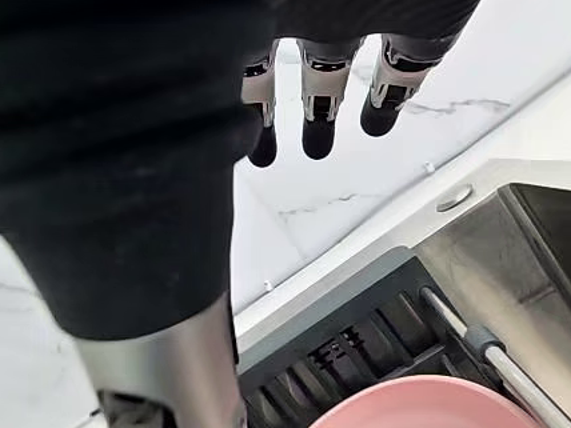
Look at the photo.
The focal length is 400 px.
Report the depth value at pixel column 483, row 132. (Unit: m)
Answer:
It's roughly 0.489 m from the lens.
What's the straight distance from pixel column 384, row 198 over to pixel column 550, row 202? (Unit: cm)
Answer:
Roughly 26.4 cm in a straight line.
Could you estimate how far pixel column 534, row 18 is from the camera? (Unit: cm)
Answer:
Its depth is about 46.9 cm.
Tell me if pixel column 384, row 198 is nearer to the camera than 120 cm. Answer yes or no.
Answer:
yes
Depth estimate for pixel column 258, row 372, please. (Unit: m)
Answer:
It's about 0.311 m away.
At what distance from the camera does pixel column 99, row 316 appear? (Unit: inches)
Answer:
2.3 in, roughly.
